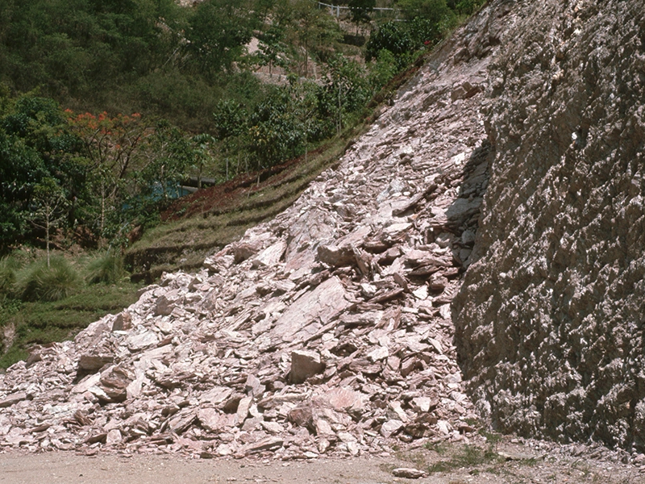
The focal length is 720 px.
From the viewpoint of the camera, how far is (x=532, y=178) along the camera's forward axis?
678 cm

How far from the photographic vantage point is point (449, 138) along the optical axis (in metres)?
11.8

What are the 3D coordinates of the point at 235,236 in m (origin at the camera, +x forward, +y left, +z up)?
(15.34, 1.85, 0.11)

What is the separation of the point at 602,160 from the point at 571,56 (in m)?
1.43

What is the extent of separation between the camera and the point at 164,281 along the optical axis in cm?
1217

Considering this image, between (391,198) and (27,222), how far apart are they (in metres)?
15.1

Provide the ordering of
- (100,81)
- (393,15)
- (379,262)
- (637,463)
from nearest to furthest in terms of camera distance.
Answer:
(637,463) → (379,262) → (100,81) → (393,15)

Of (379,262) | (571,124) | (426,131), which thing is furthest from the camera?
(426,131)

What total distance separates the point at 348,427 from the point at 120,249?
14713 mm

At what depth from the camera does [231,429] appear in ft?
21.7

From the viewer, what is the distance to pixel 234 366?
25.7 feet

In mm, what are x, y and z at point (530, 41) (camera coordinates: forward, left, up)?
(7597, -2192, 2108)

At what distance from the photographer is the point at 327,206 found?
1157 cm

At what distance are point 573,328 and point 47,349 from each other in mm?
8106

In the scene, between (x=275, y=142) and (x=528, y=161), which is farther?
(x=275, y=142)

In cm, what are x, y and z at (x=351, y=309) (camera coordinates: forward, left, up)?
(794, -32, -74)

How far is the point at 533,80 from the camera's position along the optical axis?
7.33 m

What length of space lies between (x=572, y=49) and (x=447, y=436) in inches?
146

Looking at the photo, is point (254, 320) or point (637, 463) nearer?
point (637, 463)

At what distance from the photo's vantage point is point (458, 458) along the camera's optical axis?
5.51 meters

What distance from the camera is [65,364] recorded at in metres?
9.78

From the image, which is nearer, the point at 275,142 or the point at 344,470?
the point at 344,470

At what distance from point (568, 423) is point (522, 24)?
4.95 m
